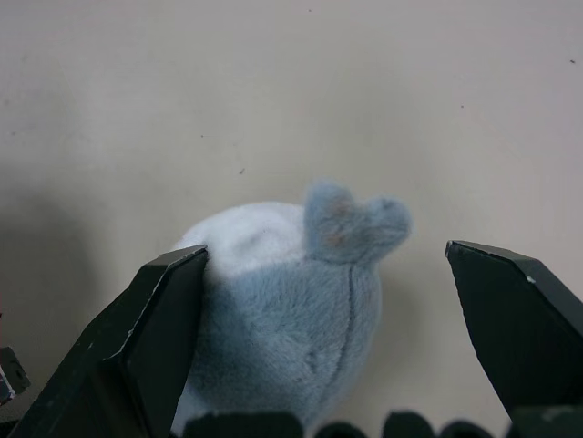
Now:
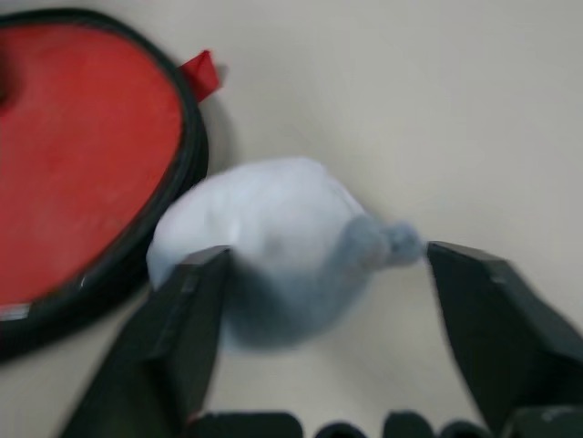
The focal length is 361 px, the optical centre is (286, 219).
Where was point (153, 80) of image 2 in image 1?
out of view
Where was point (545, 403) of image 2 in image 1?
on the gripper
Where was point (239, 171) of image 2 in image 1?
moved
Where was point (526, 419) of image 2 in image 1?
on the gripper
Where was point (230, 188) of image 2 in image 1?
moved
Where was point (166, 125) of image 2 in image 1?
out of view
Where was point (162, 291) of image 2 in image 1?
on the gripper
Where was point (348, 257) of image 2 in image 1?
moved
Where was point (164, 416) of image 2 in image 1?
on the gripper
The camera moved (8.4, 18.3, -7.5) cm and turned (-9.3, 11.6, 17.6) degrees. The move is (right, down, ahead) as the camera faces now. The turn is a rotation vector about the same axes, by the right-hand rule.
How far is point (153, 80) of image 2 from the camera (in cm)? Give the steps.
Match in image 1: out of view, so can't triangulate
Depth ~ 19.8 cm
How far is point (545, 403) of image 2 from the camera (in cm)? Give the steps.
Match in image 1: it moves with the camera, so can't triangulate
Depth ~ 6.4 cm
